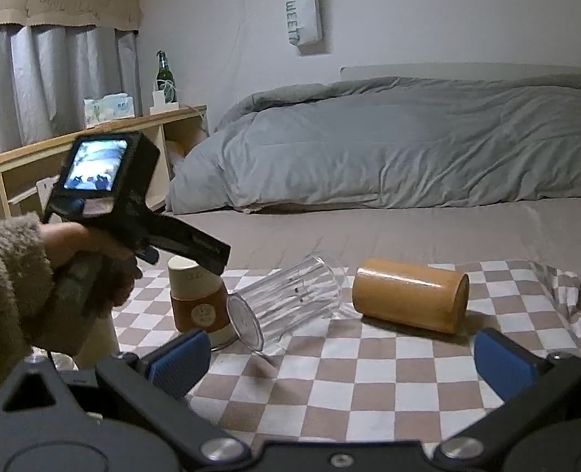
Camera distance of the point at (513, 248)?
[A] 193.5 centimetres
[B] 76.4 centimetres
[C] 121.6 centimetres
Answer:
B
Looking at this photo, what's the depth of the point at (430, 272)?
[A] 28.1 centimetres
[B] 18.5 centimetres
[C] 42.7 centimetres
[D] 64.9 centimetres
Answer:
C
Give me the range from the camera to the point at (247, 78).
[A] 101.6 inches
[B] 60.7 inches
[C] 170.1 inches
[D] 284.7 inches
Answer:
B
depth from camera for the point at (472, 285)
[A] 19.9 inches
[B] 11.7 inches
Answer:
A
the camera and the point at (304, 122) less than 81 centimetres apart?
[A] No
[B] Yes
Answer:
A
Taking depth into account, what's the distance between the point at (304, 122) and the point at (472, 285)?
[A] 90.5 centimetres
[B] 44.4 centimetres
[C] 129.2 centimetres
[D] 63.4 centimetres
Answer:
A
